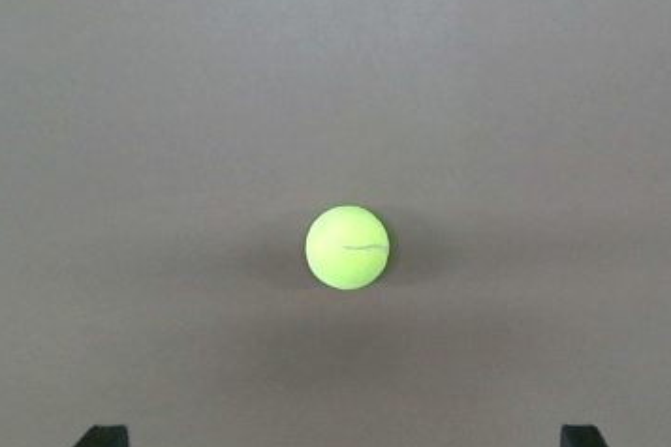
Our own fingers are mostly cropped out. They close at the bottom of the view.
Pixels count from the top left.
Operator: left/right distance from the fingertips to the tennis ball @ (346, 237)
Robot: 0.027 m to the left, approximately.
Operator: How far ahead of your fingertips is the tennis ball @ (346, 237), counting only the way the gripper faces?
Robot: Looks like 0.405 m.
